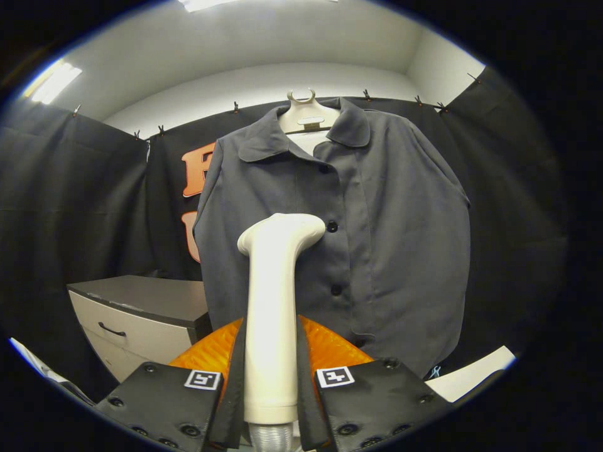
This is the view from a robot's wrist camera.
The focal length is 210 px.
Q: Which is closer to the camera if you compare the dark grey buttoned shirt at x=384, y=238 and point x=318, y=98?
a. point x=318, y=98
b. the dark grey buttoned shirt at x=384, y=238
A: b
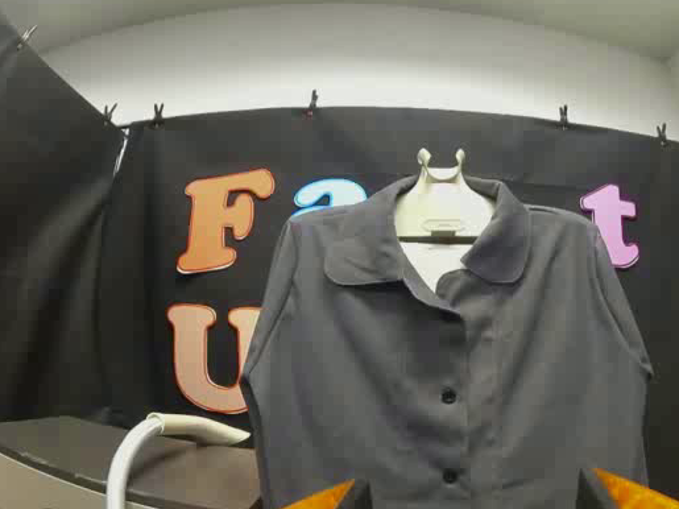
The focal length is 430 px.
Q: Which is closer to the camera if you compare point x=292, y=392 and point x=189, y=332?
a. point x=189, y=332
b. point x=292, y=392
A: b
